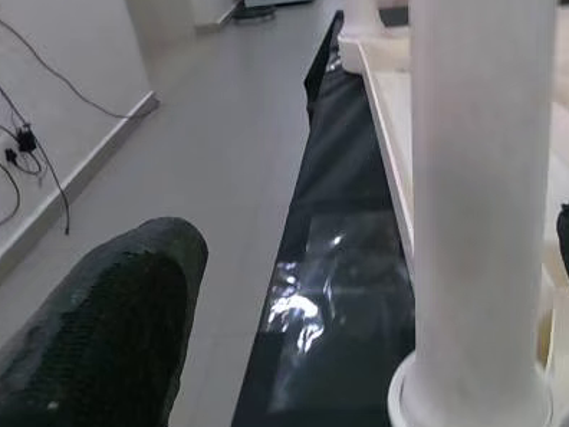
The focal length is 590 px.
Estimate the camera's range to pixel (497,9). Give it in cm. 12.8 centimetres
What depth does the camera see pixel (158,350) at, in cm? 8.3 centimetres
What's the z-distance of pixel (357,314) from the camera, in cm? 32.2 centimetres
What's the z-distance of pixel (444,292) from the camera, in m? 0.170 metres
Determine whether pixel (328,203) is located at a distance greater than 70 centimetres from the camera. no
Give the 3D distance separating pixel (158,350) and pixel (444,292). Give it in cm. 10.8 centimetres
